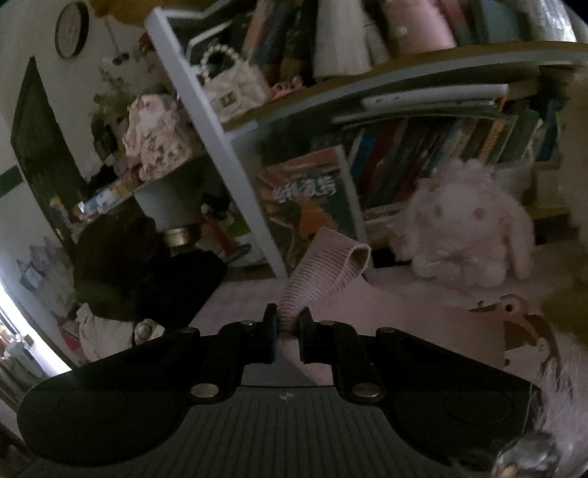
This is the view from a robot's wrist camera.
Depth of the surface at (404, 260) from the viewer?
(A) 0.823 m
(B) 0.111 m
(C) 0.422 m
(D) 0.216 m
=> (C)
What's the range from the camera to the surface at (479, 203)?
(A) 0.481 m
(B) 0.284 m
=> (B)
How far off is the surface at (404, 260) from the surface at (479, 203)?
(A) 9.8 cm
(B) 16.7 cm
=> (B)
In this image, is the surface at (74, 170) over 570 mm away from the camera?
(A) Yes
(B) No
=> (A)
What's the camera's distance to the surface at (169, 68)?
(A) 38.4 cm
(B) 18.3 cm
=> (A)
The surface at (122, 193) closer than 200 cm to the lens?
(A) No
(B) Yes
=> (B)
